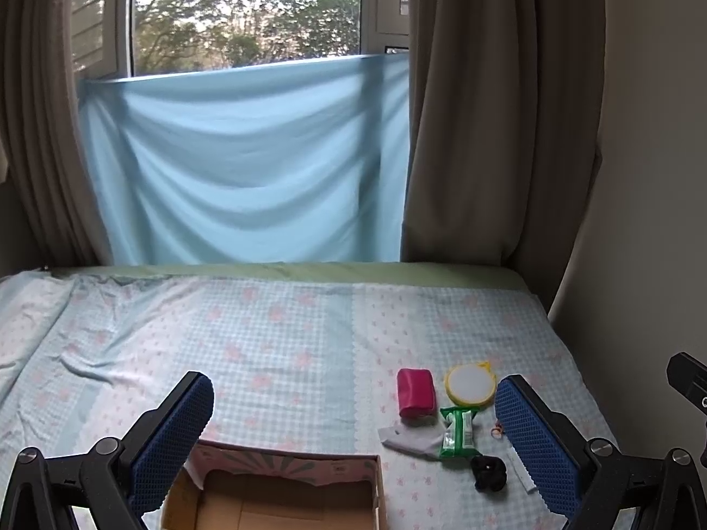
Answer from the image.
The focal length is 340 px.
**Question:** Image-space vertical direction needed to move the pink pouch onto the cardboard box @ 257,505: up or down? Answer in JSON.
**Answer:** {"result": "down"}

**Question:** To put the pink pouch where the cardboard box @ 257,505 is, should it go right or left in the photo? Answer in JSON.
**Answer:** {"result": "left"}

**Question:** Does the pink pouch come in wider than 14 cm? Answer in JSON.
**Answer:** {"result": false}

